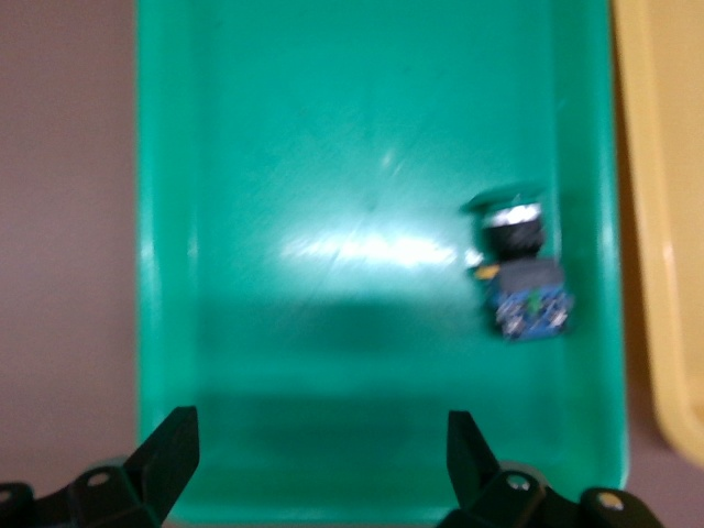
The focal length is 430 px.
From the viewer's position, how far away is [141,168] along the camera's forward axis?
0.752 feet

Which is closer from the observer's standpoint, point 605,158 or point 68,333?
point 605,158

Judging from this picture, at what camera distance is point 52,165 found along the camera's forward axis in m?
0.254

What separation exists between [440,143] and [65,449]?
283mm

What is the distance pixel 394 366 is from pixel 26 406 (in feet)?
0.715

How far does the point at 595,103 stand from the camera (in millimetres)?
221

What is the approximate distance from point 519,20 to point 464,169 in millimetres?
94

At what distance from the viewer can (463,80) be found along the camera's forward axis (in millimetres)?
246

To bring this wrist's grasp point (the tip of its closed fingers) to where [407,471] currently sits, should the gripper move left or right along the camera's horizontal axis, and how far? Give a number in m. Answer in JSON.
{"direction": "right", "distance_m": 0.040}

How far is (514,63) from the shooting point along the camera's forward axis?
24.5 cm

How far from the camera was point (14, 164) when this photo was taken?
0.838ft

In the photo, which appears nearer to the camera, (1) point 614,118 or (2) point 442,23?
(1) point 614,118

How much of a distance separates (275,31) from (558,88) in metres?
0.168

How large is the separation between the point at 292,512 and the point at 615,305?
197mm

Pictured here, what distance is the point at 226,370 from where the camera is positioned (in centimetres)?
24.6

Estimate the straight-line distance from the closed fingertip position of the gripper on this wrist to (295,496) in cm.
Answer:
9.0

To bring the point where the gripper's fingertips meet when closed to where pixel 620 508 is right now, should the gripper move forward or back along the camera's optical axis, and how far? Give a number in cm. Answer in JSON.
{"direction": "back", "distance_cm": 7.1}

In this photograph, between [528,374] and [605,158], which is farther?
[528,374]

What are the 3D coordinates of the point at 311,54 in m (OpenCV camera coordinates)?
(-0.025, -0.125, 0.251)

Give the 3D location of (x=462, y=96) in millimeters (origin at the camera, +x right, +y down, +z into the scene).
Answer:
(63, -98, 246)

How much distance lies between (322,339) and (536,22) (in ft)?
0.728

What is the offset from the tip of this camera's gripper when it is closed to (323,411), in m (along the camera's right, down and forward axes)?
(-0.007, 0.024, 0.078)

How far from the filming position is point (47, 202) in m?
0.254

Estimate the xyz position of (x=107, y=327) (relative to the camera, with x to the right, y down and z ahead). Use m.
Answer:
(-0.146, 0.036, 0.249)

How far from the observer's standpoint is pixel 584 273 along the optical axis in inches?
8.92
